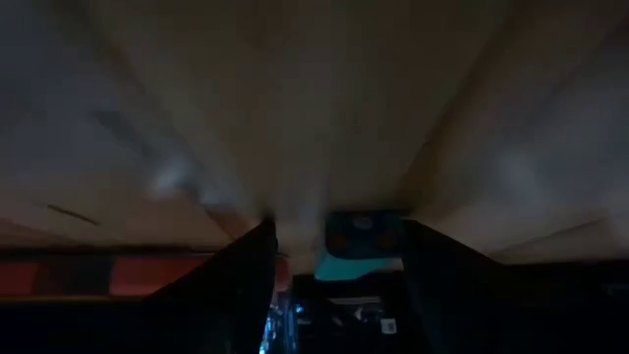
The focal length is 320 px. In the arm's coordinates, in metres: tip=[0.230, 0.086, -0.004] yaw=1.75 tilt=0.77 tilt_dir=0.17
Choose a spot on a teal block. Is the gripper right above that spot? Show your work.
Teal block: at (363, 241)
Where the gripper would land: (346, 235)
Gap right in the image ≈ 0.004 m
Gap up in the image ≈ 0.012 m
Image right, in the arm's axes = (cos(yaw), sin(yaw)) = (cos(1.75), sin(1.75)) = (-0.178, 0.984)
Image up, in the arm's axes = (-sin(yaw), cos(yaw)) = (-0.984, -0.178)
Move = gap right * image right + gap up * image up = 0.004 * (-0.178, 0.984) + 0.012 * (-0.984, -0.178) = (-0.013, 0.002) m
Goal = tip + move = (0.230, 0.086) + (-0.013, 0.002) = (0.217, 0.088) m
Length of the move = sqrt((-0.013)^2 + 0.002^2) = 0.013 m
Lined up (within 0.02 m)? 0.013 < 0.02, so yes
